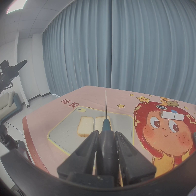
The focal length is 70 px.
pixel (55, 62) camera depth	64.9 inches
the bread halves at (92, 125) depth	7.9 inches
pixel (50, 78) → the bread halves at (92, 125) length	109.7 inches
pixel (142, 70) camera distance	27.5 inches
pixel (93, 75) distance from lens	46.1 inches
pixel (50, 78) z distance from camera	86.5 inches
pixel (88, 64) z distance from camera	44.1 inches
pixel (93, 75)–pixel (55, 62) distance	55.6 inches
